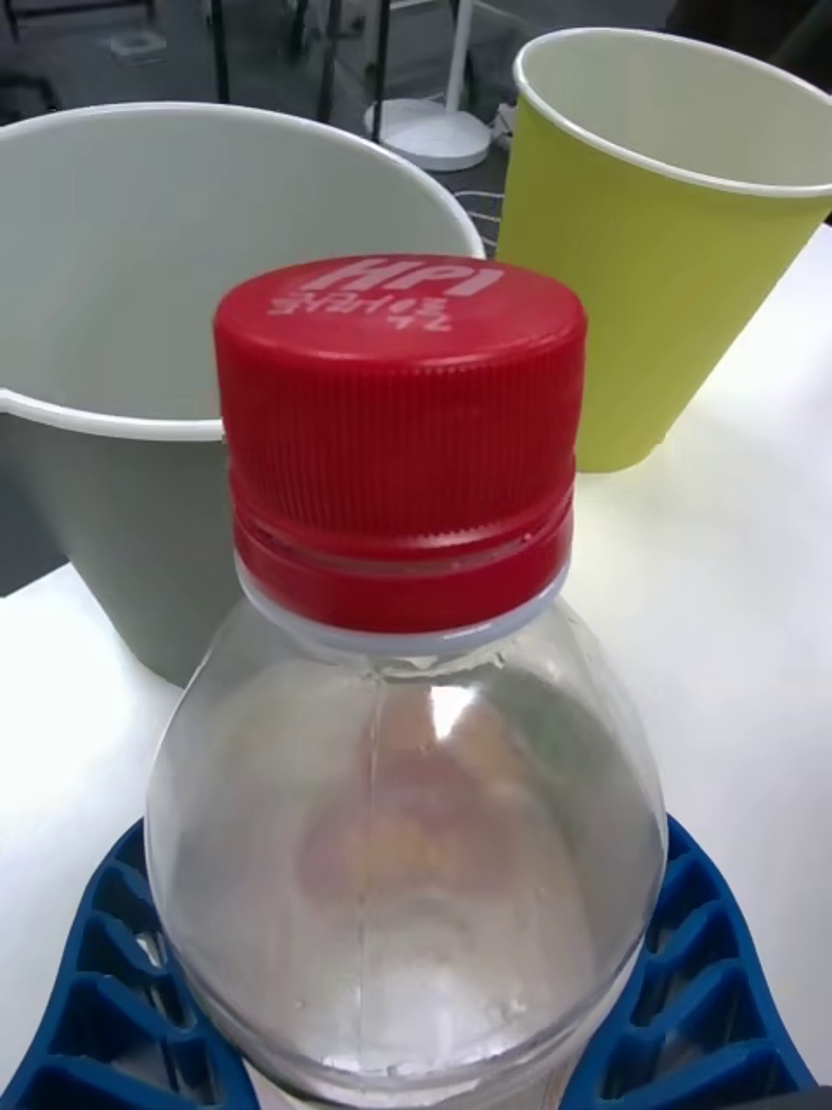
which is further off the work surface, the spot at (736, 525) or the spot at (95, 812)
The spot at (95, 812)
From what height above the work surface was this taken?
15.0 inches
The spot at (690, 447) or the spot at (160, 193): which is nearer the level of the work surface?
The spot at (690, 447)
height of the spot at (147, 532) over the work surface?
9.1 inches
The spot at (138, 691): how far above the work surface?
3.1 inches
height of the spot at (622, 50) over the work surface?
11.0 inches
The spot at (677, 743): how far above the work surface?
0.0 inches
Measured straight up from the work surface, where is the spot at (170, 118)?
12.5 inches
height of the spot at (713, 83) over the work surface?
10.1 inches
